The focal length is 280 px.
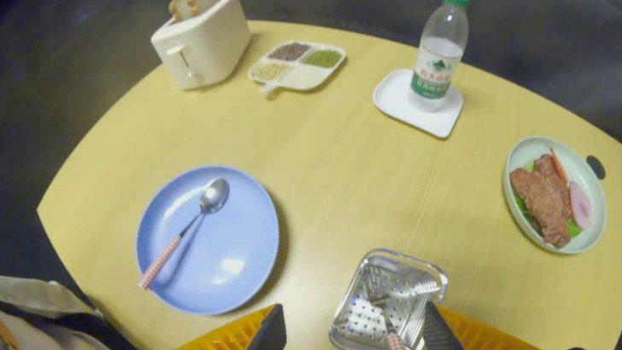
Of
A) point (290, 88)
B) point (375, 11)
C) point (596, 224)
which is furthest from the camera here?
point (375, 11)

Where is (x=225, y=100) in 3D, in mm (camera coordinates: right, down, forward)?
(-164, -161, 499)

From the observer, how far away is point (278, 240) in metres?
0.311

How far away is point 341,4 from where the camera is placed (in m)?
0.581

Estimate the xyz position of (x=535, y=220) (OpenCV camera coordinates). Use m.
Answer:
(0.298, 0.064, 0.282)

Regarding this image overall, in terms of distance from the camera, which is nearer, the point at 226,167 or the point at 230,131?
the point at 226,167

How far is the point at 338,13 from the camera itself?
24.09 inches

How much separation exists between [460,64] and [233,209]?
0.541 meters

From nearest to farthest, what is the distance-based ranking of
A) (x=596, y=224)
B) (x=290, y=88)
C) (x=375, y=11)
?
(x=596, y=224) < (x=290, y=88) < (x=375, y=11)

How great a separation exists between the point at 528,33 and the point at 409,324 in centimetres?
64.4

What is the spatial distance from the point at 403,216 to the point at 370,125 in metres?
0.173

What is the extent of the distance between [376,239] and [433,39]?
1.032 feet

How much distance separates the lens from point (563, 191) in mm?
282

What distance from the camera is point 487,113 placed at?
1.356 feet

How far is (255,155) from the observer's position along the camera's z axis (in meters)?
0.419

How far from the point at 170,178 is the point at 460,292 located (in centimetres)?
46.3

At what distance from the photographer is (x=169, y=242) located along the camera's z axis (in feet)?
1.159

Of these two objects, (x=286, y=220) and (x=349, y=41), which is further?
(x=349, y=41)

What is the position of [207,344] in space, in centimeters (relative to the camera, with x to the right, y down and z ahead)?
(-4.8, 7.9, 9.2)

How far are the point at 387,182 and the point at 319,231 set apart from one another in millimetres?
118

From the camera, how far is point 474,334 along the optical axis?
0.086m

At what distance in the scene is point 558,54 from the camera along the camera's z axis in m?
0.360

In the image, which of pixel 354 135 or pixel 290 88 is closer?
pixel 354 135
